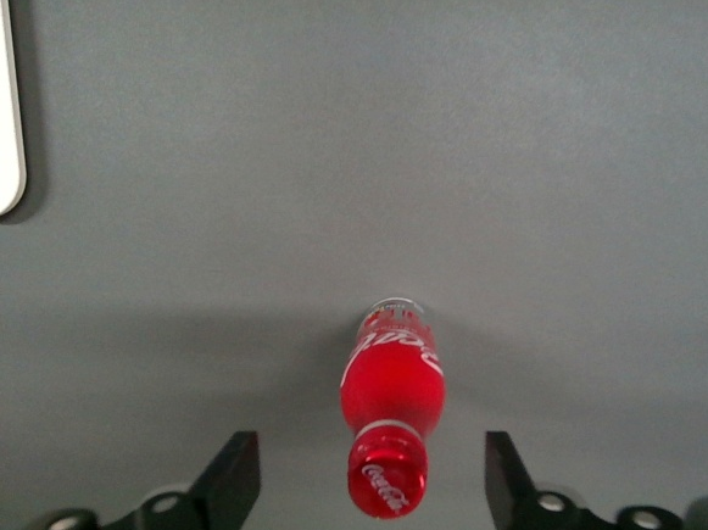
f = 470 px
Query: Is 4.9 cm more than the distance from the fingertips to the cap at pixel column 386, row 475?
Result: yes
